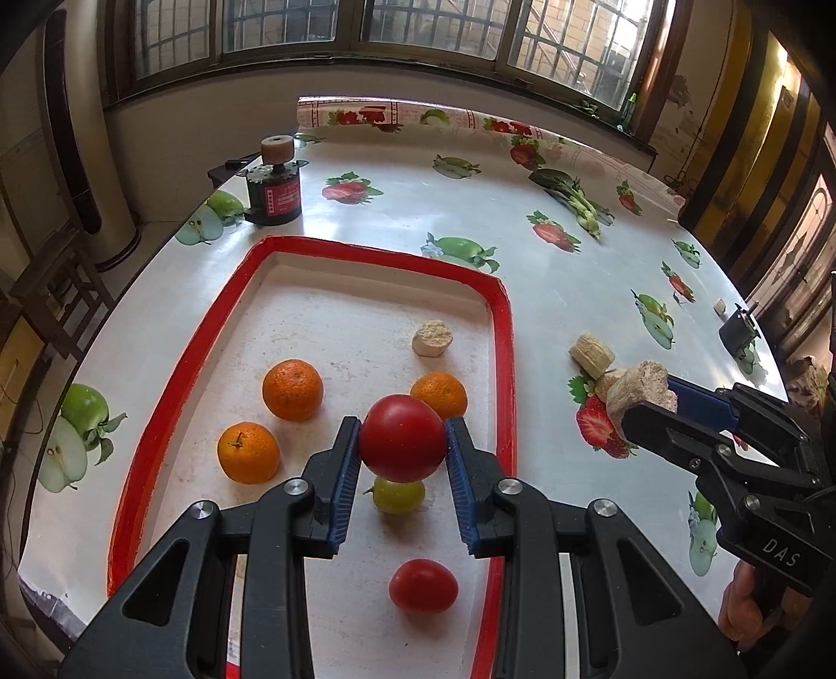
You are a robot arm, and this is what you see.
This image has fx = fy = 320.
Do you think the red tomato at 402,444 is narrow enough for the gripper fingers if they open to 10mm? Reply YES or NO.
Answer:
NO
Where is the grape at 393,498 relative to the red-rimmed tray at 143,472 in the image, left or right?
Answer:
right
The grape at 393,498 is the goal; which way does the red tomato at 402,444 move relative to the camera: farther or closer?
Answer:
farther
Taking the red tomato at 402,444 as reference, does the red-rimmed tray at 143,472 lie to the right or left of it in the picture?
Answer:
left
